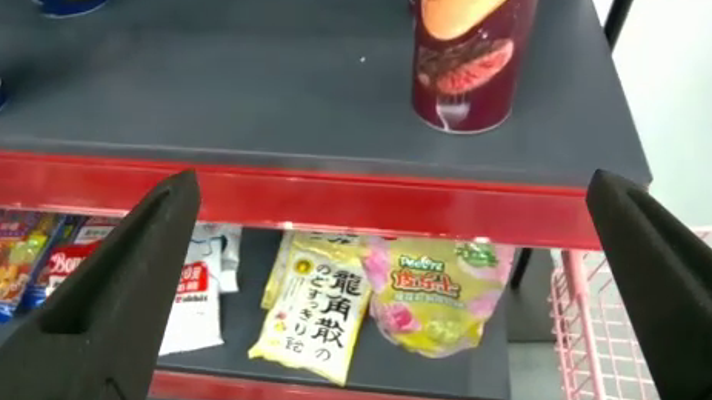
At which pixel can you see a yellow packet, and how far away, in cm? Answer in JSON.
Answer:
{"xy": [322, 305], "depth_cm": 68.2}

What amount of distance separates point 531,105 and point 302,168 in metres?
0.15

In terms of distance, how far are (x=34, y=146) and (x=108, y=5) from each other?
0.18 meters

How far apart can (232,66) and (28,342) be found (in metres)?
0.33

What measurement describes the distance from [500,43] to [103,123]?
260 millimetres

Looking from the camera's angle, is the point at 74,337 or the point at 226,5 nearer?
the point at 74,337

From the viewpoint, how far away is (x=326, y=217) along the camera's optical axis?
0.32 metres

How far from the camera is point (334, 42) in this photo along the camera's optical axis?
39.6 centimetres

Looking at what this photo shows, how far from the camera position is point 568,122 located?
32.0 cm

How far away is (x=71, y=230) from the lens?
800mm

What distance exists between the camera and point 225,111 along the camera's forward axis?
0.34 m

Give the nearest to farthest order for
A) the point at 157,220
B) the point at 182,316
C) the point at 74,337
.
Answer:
the point at 74,337
the point at 157,220
the point at 182,316

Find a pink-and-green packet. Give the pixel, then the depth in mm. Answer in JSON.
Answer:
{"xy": [434, 290], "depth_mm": 578}

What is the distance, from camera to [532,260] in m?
1.27

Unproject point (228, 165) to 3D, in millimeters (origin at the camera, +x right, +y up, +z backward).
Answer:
(-80, 21, -316)

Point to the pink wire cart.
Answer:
(605, 363)

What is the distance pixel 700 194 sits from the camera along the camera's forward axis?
1501 mm

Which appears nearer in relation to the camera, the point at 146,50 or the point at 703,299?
the point at 703,299

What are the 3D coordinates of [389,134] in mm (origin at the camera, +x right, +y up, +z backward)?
(21, 41, -319)

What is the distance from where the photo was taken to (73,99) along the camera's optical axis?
363 mm
